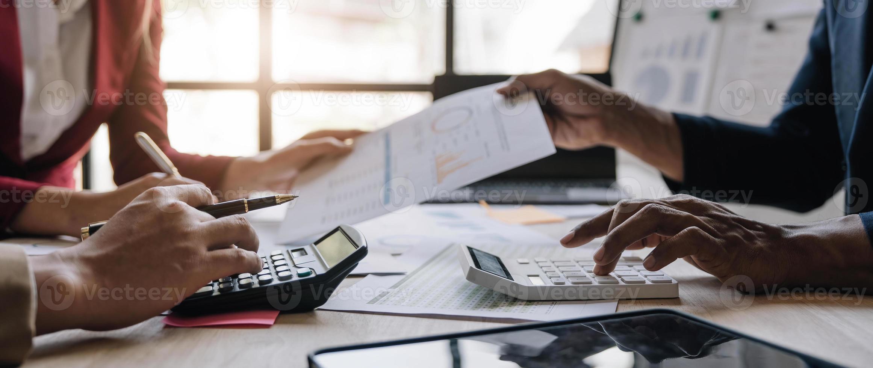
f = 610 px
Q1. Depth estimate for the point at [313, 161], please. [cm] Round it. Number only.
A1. 76

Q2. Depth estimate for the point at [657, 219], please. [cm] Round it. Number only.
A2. 43

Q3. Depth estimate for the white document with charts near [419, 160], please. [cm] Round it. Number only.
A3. 63

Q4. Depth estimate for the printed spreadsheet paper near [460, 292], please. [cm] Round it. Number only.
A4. 43

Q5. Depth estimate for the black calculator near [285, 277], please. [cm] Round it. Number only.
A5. 39

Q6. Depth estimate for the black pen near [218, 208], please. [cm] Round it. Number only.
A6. 42

